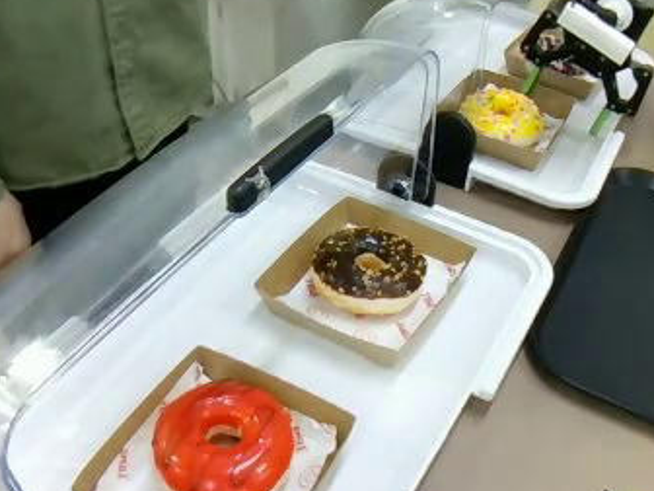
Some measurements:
(1) If a card slides sideways across the lens and the red donut at (220, 472) is still visible after the dark sprinkled donut at (359, 260) is hidden, which side did the card come from, right or left?
[a] left [b] right
Solution: b
(2) For an arm entering from the right edge of the camera's view, which of the red donut at (220, 472) or the dark sprinkled donut at (359, 260) is first in line?
[a] the red donut [b] the dark sprinkled donut
Solution: b
